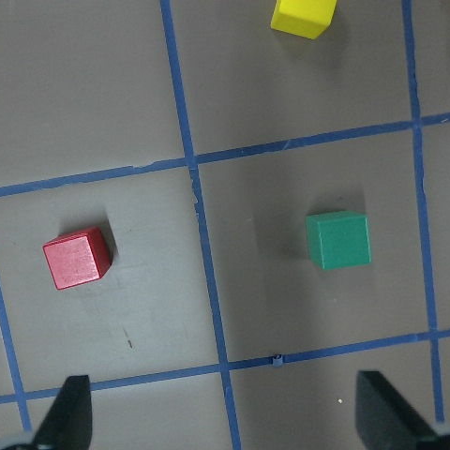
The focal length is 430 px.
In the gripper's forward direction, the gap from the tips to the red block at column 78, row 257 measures 0.27m.
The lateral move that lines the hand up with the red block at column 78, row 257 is 0.12m left.
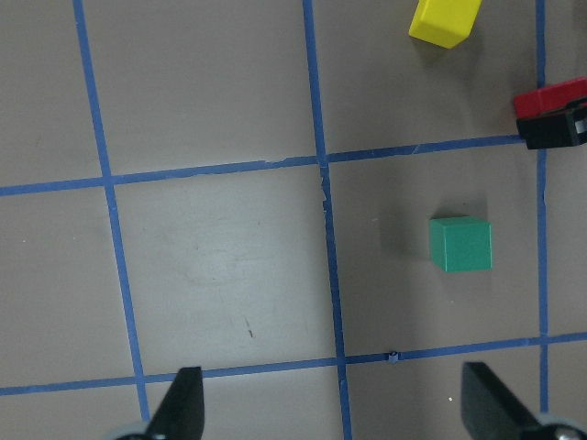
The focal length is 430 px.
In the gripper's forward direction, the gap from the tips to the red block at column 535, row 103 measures 0.28m.
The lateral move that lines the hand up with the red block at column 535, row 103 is 0.22m right.
